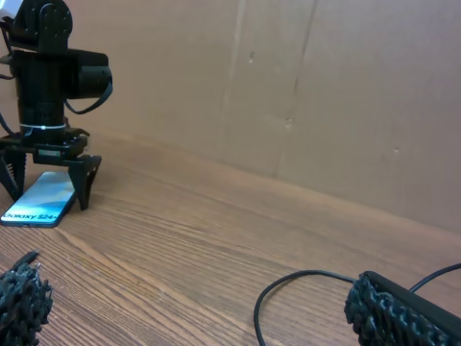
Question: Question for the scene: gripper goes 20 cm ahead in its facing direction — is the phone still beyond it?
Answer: Yes.

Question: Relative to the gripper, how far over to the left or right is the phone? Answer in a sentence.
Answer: The horizontal offset in the image from the tool tip to the phone is 23.7 cm left.

